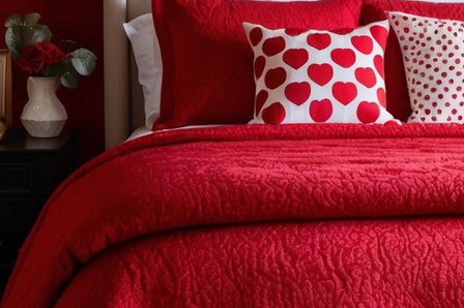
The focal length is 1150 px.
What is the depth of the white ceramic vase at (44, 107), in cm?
364.3
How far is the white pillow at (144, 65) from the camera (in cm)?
358.8
